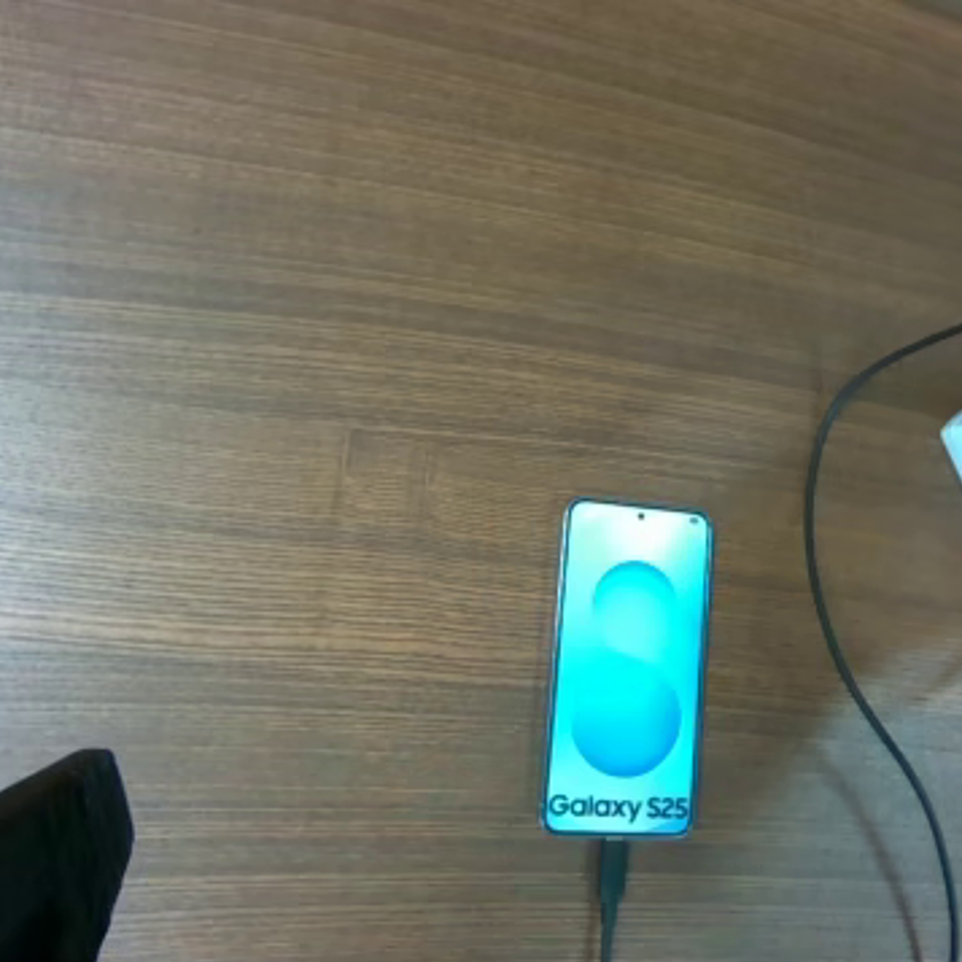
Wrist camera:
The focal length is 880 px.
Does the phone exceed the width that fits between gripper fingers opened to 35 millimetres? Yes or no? yes
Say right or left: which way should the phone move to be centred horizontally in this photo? left
